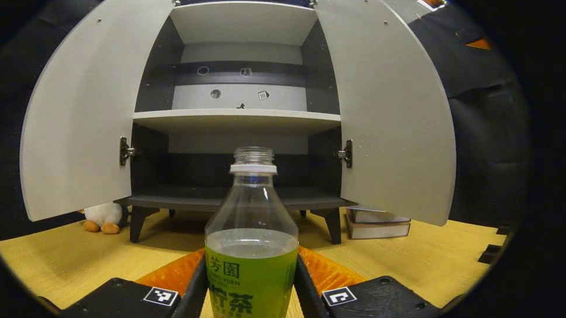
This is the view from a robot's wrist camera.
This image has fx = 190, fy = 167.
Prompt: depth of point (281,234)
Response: 9.8 cm

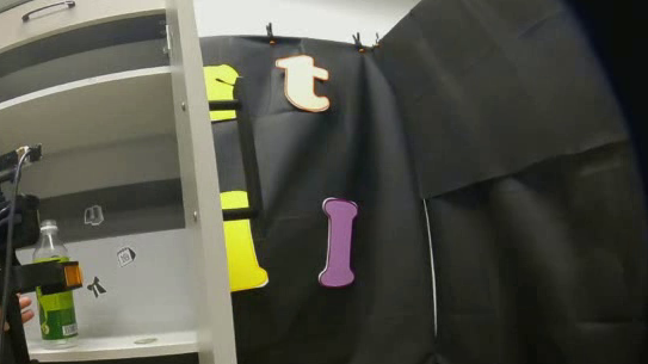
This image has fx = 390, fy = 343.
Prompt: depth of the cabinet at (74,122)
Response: 54.6 cm

